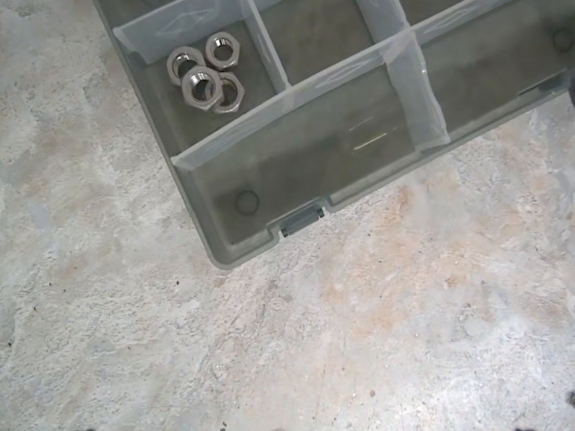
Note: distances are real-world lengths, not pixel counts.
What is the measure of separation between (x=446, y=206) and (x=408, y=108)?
0.069m

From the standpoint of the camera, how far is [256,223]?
0.962 ft

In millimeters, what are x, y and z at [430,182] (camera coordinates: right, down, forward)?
(97, -21, 298)

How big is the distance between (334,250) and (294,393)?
0.298 ft

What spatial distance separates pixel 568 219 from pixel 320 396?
8.02 inches

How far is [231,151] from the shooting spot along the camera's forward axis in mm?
293

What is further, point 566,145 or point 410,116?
point 566,145

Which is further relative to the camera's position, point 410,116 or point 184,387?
point 184,387

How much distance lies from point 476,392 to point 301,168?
183mm

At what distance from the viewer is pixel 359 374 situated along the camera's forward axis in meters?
0.300

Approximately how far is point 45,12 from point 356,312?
0.891 ft

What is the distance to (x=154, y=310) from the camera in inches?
11.61

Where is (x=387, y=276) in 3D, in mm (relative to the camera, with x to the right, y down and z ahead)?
(67, 38, 299)

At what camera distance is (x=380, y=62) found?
276 millimetres

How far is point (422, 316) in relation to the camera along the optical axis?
0.300 metres

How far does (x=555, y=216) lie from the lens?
30.1cm

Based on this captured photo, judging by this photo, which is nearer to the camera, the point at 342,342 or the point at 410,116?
the point at 410,116

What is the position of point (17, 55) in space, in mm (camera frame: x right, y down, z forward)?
(-171, -96, 289)

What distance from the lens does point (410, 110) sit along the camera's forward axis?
0.272 m

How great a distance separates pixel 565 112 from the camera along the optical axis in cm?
30.0

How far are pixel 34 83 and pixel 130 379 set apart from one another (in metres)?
0.187
